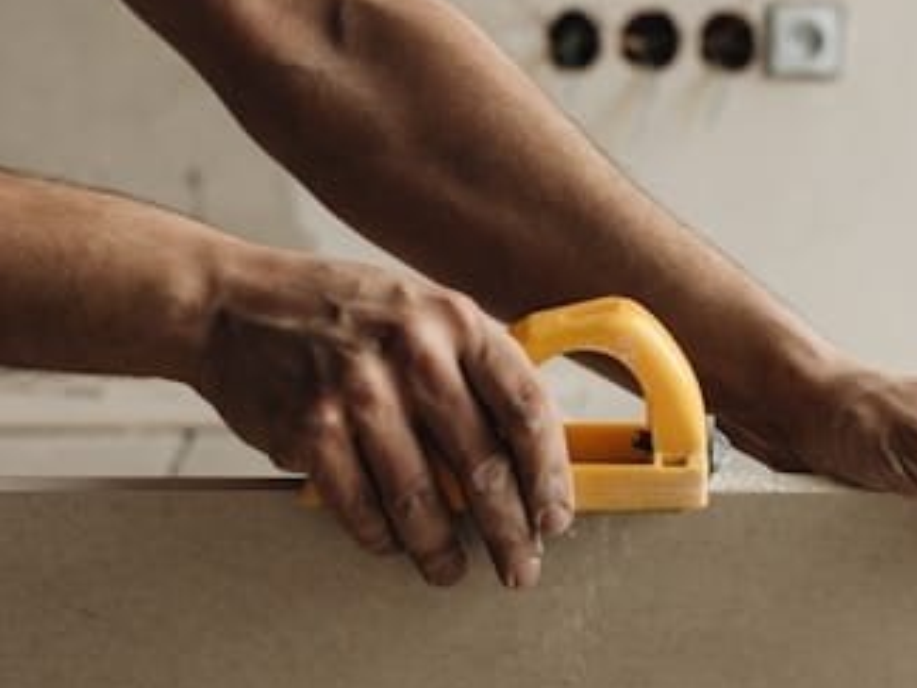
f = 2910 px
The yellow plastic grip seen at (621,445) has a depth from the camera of 1.10 meters.
